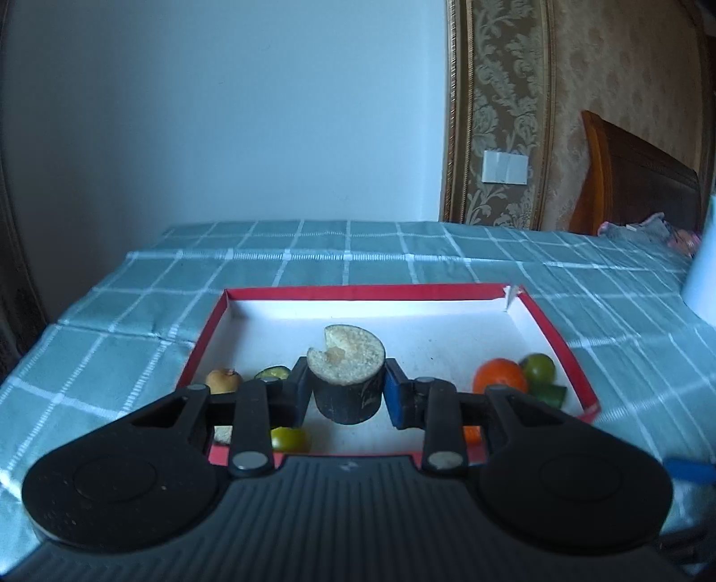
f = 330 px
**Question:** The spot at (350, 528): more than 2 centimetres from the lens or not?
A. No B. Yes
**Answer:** B.

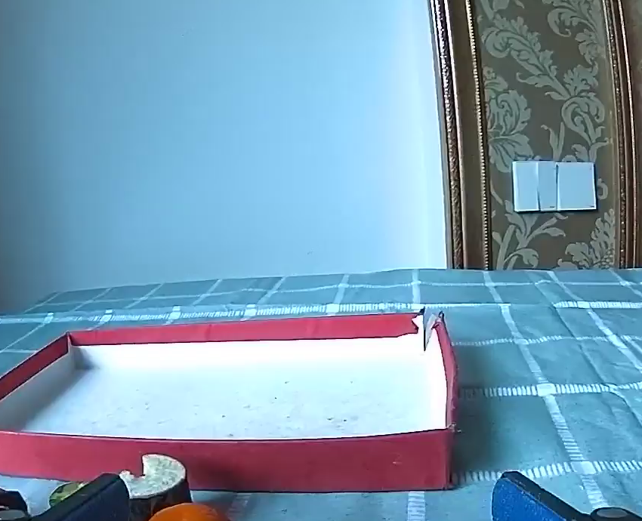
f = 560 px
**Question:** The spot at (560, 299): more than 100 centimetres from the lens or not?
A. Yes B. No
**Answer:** B.

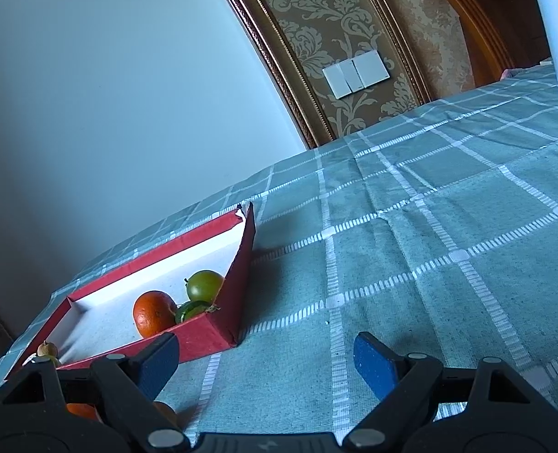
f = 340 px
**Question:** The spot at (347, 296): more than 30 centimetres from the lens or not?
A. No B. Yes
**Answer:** A.

